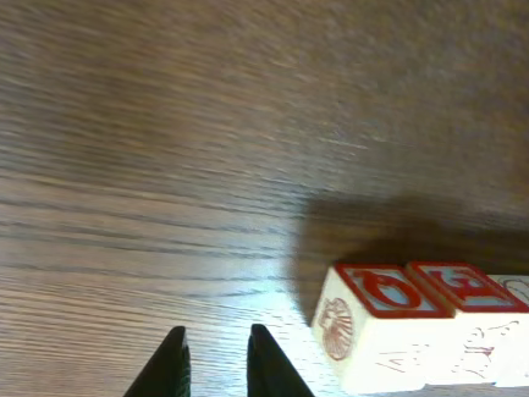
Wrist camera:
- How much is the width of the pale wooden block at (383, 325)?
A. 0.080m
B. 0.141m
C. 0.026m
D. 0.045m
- D
